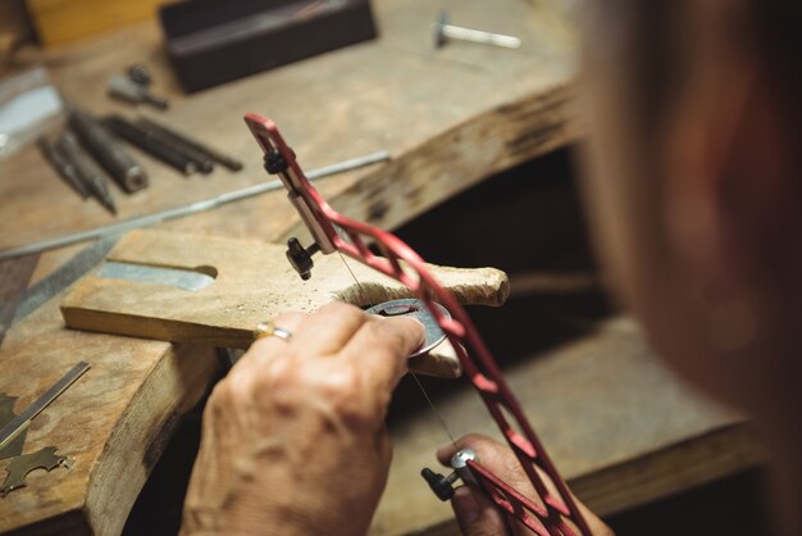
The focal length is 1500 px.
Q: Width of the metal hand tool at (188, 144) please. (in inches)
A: 0.3 inches
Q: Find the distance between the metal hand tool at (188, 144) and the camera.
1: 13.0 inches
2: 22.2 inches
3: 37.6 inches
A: 3
